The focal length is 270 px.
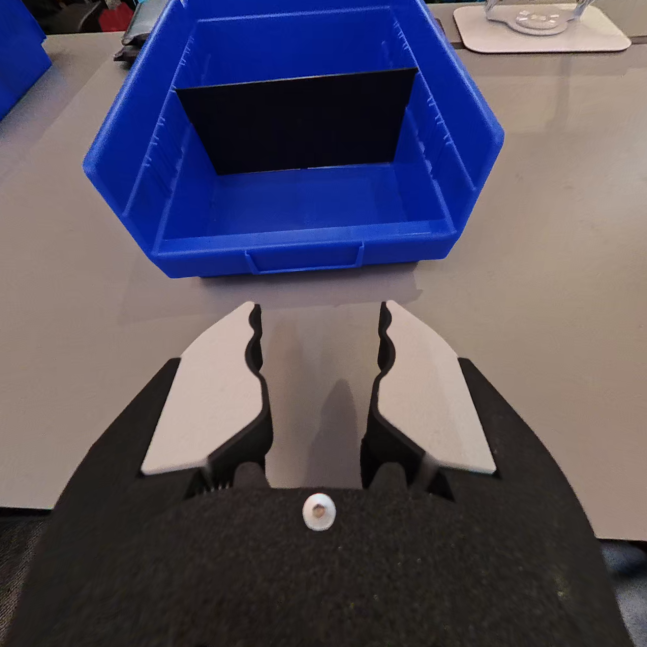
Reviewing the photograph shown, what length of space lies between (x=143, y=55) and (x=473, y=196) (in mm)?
246

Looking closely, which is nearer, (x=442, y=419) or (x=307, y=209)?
(x=442, y=419)

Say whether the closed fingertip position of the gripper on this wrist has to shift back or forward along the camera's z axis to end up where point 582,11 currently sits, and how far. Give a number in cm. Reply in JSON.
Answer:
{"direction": "forward", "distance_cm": 26.9}

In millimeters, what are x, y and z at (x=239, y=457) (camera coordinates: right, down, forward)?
(-21, 33, 67)

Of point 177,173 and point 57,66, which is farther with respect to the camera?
point 57,66

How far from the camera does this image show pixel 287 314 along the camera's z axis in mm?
211

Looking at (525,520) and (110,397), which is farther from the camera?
(110,397)

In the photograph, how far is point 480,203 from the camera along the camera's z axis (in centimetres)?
25.7

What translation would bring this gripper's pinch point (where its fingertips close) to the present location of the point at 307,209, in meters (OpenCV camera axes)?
(-0.014, -0.099, 0.114)

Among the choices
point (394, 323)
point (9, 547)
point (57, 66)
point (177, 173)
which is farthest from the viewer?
point (9, 547)

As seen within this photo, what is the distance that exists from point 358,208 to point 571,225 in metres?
0.189

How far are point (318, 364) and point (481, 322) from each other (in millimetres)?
124

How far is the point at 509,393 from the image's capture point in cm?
17.8

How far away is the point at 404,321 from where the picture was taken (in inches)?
4.25

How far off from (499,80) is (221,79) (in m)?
0.353

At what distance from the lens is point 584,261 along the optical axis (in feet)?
0.730

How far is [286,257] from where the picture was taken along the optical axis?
18.5 cm

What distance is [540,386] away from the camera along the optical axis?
0.589ft

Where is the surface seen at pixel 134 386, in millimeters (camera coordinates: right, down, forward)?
(-132, 44, 190)

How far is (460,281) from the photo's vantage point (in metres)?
0.219

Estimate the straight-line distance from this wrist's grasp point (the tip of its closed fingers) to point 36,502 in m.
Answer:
0.205

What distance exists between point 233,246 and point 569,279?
0.845 feet

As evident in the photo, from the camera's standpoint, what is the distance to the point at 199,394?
0.077 m

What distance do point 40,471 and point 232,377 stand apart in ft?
0.607

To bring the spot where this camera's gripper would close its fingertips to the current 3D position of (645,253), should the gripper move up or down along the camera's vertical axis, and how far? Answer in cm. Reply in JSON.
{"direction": "up", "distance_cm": 4.8}

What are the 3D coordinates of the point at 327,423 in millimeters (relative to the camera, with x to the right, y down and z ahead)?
(3, 64, 174)

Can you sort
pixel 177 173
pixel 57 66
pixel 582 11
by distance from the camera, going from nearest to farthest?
pixel 177 173
pixel 582 11
pixel 57 66
